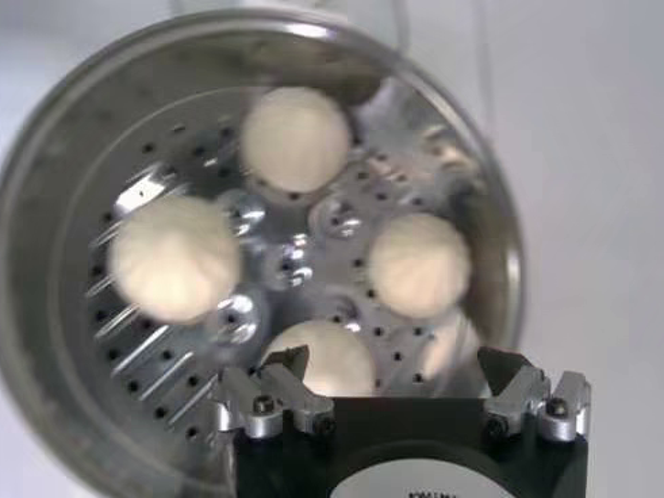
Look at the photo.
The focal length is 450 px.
Checking point (33, 474) against point (602, 232), the one with less depth is point (33, 474).
Of the two, point (442, 56) and point (6, 203), the farther is point (442, 56).
Looking through the camera, point (64, 192) is about twenty-eight centimetres away.
